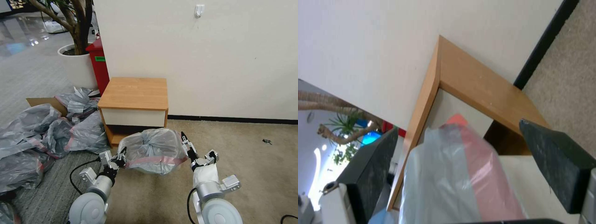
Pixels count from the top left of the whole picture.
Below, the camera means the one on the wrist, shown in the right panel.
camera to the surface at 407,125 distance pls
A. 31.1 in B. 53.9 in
A.

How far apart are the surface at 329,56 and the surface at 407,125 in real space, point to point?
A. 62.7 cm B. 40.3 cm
B.

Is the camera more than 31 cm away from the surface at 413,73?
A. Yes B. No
A.

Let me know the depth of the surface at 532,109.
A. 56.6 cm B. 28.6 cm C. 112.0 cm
A.

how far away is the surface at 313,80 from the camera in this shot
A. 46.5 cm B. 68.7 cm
B.

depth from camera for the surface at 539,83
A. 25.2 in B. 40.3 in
A.

